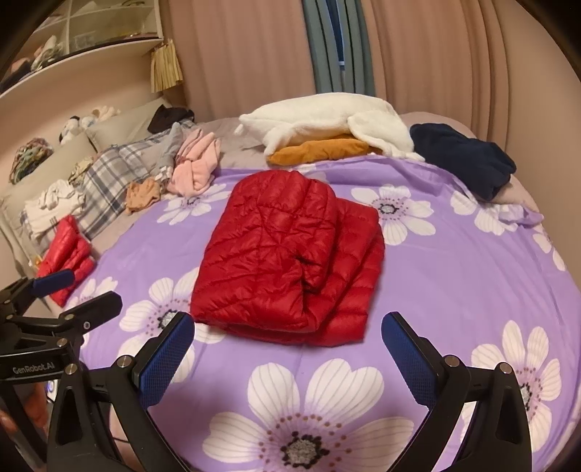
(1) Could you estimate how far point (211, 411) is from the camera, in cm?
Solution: About 19.5 cm
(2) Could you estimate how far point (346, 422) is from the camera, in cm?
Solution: About 17.6 cm
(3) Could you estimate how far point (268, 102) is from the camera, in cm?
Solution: About 126.7 cm
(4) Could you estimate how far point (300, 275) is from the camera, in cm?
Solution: About 23.3 cm
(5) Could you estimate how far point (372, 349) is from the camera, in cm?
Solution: About 23.9 cm
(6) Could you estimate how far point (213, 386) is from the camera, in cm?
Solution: About 22.3 cm
